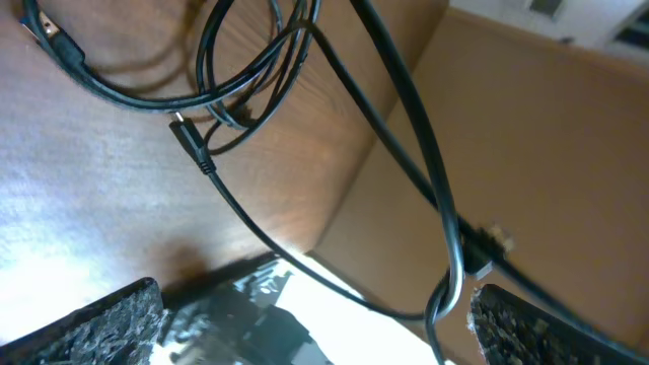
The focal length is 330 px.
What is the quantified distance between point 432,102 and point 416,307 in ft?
1.922

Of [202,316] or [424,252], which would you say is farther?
[424,252]

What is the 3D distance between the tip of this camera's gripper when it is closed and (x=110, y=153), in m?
0.235

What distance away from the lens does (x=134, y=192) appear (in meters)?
0.292

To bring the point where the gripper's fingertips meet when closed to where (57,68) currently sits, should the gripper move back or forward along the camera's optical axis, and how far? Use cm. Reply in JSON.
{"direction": "forward", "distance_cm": 9.9}

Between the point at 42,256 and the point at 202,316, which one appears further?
the point at 202,316

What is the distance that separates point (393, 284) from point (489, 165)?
425mm

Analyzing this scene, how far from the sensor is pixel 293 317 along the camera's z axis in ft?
1.591

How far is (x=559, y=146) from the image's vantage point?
81.5 cm

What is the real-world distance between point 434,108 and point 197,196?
758mm

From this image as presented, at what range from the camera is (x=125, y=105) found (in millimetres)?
241

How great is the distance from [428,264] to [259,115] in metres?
0.715

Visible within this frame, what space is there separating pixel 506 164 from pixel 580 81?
264mm

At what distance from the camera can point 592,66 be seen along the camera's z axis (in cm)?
80.2

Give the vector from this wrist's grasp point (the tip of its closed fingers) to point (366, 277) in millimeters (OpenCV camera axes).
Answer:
(126, 250, 896)

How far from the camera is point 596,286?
76.6cm

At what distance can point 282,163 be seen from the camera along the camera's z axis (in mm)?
516

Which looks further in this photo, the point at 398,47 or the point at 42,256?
the point at 398,47

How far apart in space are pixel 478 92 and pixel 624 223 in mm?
459

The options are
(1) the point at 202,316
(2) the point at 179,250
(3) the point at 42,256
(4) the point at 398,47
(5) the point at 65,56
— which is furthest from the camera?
(4) the point at 398,47

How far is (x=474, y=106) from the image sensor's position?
0.897 m

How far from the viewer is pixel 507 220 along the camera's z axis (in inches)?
33.31

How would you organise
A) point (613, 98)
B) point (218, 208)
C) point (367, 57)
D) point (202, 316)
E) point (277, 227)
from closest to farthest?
point (218, 208) → point (202, 316) → point (367, 57) → point (277, 227) → point (613, 98)

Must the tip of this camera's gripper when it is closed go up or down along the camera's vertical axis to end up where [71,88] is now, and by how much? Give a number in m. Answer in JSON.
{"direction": "up", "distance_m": 0.093}

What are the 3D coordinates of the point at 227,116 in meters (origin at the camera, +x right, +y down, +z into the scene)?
(-0.102, -0.070, 0.344)

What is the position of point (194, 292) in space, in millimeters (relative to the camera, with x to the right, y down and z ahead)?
(-186, 156, 466)

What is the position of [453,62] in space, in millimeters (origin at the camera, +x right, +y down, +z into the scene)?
(362, -340, 923)
